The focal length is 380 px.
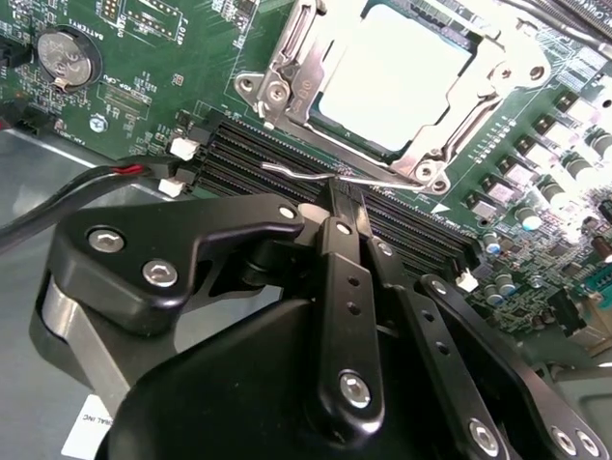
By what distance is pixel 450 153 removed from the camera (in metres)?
0.156

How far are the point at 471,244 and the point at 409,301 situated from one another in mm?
101

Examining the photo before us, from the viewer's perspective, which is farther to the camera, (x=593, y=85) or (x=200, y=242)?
(x=593, y=85)

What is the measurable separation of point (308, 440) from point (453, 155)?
130 mm

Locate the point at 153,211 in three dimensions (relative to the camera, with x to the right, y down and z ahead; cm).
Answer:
(-3.5, -0.4, 8.7)

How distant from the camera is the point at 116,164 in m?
0.153

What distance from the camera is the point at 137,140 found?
170mm

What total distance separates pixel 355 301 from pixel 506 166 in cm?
11.0

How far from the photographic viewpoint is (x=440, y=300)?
0.374 feet

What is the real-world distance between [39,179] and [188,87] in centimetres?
7.3

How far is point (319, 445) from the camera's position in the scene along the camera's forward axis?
6.1 centimetres

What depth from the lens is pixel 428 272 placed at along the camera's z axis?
198mm

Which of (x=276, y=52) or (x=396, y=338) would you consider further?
(x=276, y=52)

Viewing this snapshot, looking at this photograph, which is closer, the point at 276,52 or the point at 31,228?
the point at 31,228

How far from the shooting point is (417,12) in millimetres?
127

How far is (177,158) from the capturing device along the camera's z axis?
0.519 feet

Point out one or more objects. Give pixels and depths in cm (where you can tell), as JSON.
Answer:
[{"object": "white printed label", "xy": [90, 435], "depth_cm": 10.3}, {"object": "lowered cpu cover", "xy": [289, 65], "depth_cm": 14.0}, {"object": "thin wire locking lever", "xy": [287, 171]}, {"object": "brushed metal band", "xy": [56, 312]}]

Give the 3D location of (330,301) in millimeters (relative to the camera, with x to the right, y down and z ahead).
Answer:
(5, 16, 84)
